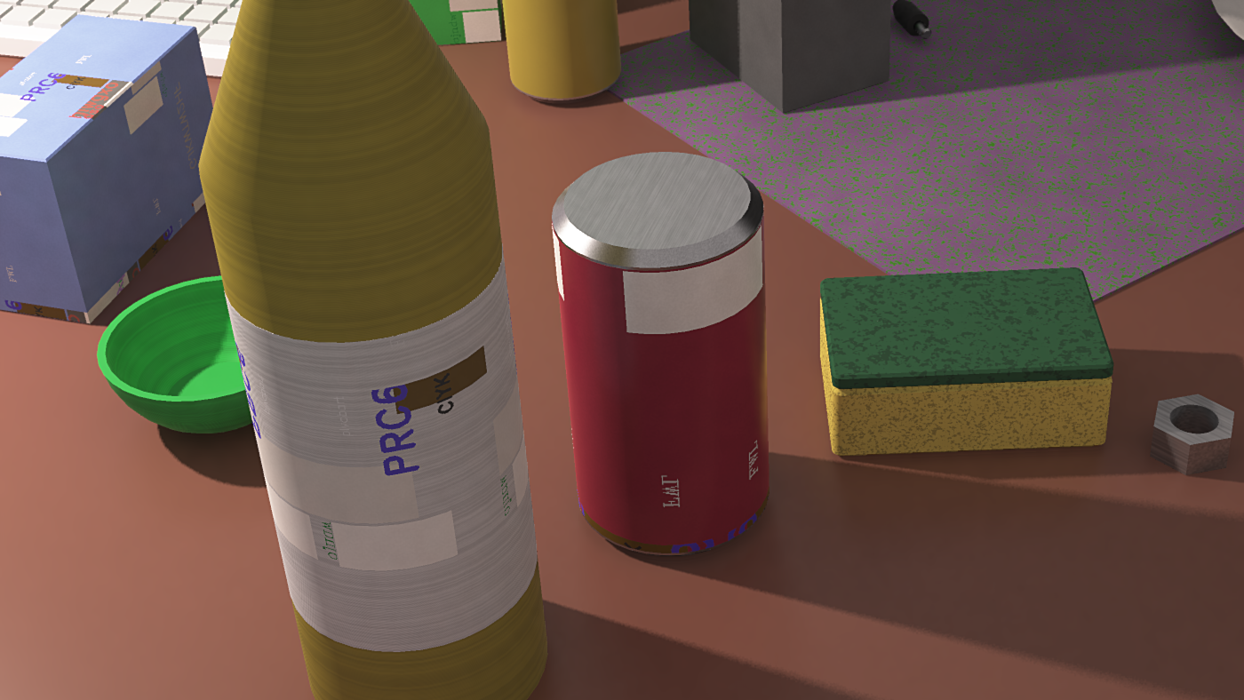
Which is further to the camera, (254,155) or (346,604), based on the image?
(346,604)

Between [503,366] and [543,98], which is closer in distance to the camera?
[503,366]

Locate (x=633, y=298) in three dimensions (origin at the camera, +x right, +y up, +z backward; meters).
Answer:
(0.003, 0.015, -0.579)

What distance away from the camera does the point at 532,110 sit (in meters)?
0.90

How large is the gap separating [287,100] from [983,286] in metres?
0.32

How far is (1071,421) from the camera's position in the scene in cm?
66.9

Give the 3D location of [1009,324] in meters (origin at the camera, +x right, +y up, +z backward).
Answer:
(0.137, 0.009, -0.678)

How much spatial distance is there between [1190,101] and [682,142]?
230 millimetres

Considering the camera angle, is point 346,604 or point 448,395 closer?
point 448,395

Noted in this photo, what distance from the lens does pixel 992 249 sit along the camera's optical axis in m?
0.78

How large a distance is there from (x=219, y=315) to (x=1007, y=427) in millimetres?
303

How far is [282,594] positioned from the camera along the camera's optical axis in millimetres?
640

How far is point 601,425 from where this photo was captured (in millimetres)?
616

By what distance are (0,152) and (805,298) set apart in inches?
12.51

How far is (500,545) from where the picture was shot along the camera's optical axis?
1.818 ft

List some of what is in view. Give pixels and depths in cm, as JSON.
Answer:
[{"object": "box", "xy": [97, 161], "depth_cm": 76.6}, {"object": "plug", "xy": [912, 19], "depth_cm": 93.2}]

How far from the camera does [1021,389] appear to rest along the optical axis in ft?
2.17

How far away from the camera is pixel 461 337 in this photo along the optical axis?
50.7cm
